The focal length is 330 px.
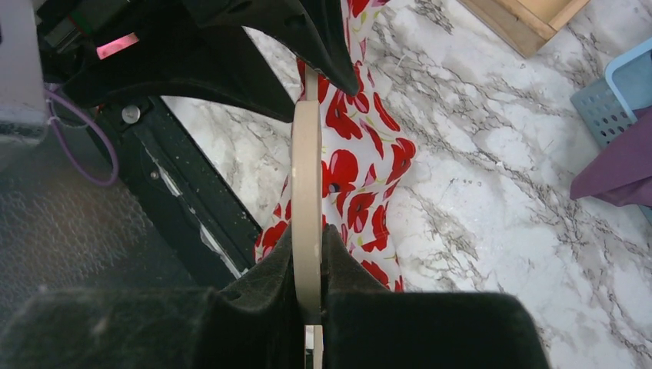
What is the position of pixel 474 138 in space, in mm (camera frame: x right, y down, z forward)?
(196, -64, 447)

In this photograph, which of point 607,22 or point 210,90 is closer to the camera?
point 210,90

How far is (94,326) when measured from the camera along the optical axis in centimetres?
3.2

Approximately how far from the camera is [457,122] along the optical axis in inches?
17.72

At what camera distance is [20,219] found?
535 mm

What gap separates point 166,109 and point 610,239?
642 millimetres

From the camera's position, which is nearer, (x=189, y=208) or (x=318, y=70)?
(x=318, y=70)

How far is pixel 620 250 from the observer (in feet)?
1.381

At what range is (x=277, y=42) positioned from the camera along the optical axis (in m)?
0.486

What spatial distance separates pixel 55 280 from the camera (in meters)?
0.524

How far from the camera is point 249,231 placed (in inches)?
19.14

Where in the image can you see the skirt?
(361,177)

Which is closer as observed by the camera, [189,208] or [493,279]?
[493,279]

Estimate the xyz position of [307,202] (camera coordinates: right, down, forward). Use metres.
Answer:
(-0.005, 0.004, 0.084)

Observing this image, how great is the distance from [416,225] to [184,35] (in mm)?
378

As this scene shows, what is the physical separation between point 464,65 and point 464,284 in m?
0.296

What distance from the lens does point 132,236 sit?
0.508 m

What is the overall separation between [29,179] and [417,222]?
613 mm

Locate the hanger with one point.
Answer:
(307, 169)
